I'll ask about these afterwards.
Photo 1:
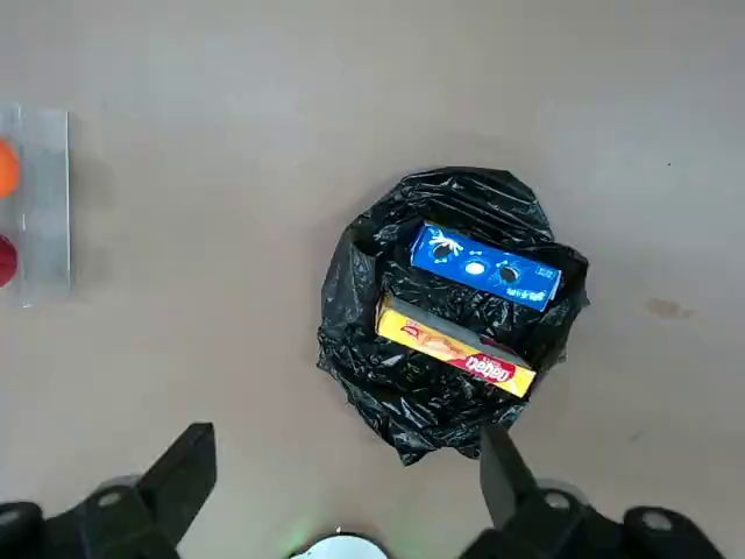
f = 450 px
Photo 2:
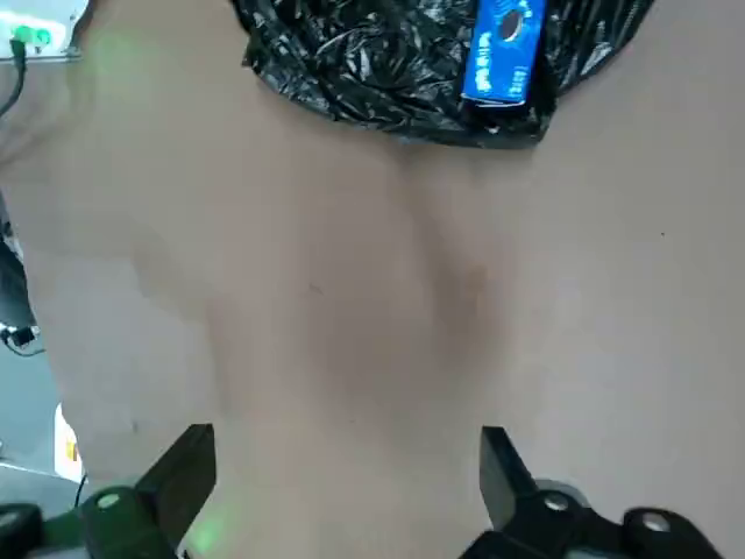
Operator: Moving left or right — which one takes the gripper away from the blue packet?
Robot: Left.
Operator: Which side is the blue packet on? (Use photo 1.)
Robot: Right.
